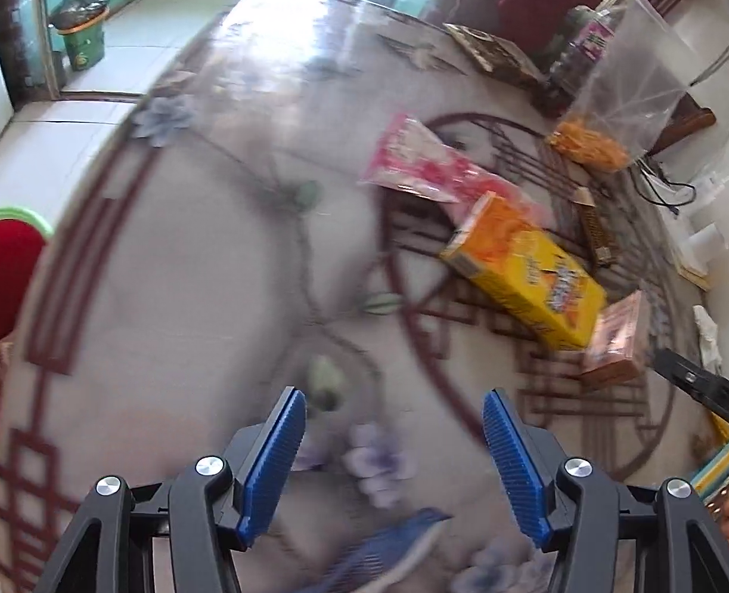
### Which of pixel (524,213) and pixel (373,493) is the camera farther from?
Pixel (524,213)

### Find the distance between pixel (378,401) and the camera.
21.9 cm

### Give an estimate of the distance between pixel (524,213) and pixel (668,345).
30.1 cm

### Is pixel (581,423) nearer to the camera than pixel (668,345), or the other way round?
Pixel (581,423)

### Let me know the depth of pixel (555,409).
25.7 cm

